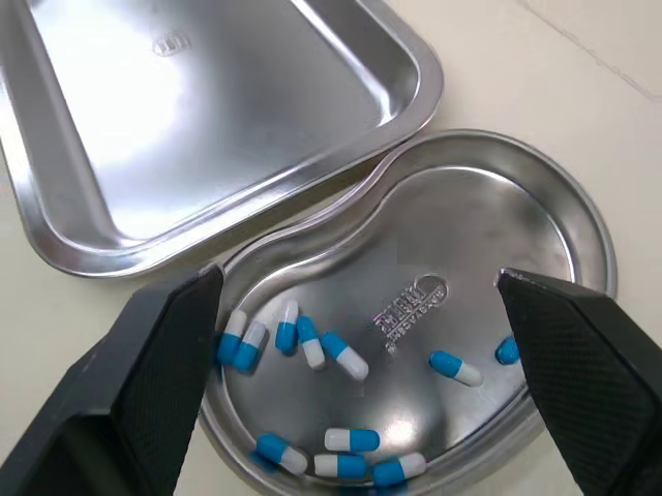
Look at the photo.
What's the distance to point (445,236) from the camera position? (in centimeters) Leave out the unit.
18.4

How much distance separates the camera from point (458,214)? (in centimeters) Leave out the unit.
18.8

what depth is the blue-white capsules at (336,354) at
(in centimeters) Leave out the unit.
16.4

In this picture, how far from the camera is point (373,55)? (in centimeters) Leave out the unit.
22.8

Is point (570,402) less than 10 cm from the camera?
Yes.

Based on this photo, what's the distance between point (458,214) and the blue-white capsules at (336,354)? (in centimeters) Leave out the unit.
8.7

